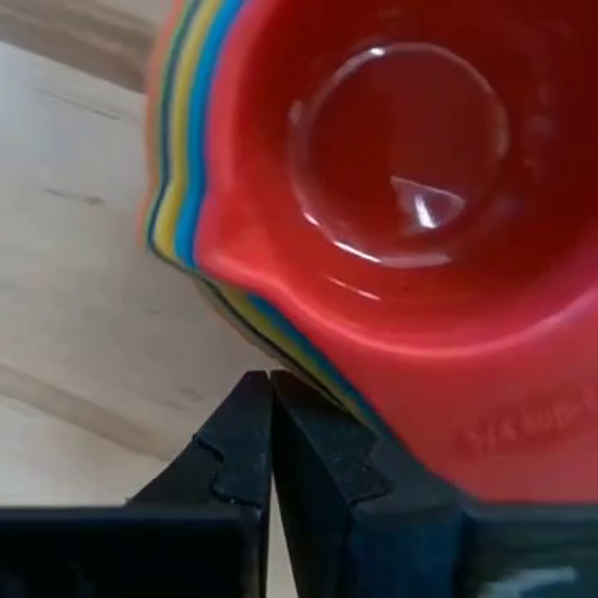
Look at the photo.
Q: In this wrist-cam shot, is the red cup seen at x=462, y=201 on the left or the right side of the fingers? Answer in a sentence.
A: With respect to the fingers, the red cup is located on the right.
Q: wrist camera: gripper needs up or down to point at the red cup? Answer in a sentence.
A: To aim directly at the red cup, the end effector must shift, in its own camera frame, up.
Q: Give me the range from the camera to the red cup. Answer in a sentence.
A: The depth of the red cup is 129 millimeters.
